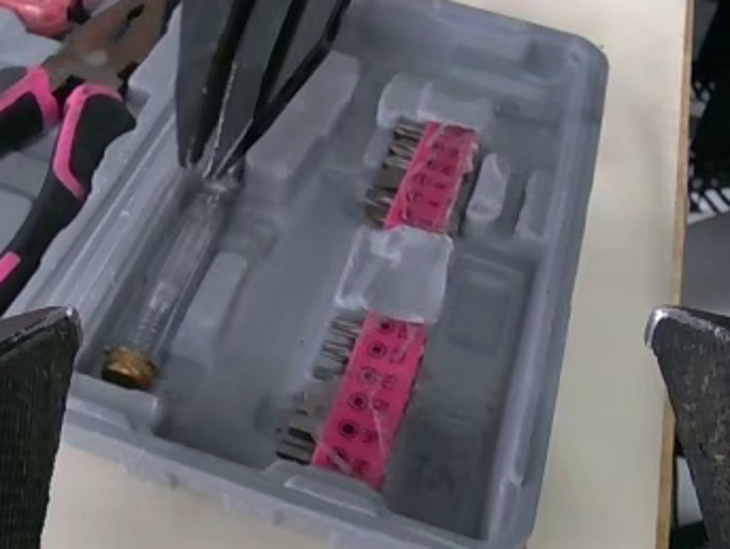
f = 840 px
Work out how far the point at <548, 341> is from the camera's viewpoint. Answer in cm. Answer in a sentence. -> The depth of the point at <548, 341> is 22.2 centimetres.
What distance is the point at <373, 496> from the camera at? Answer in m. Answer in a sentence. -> In camera coordinates, the point at <373, 496> has a depth of 0.186 metres.
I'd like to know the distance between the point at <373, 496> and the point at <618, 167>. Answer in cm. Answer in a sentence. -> The segment joining the point at <373, 496> and the point at <618, 167> has a length of 16.4 centimetres.
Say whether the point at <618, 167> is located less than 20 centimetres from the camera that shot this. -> no
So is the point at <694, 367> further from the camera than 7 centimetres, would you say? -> yes
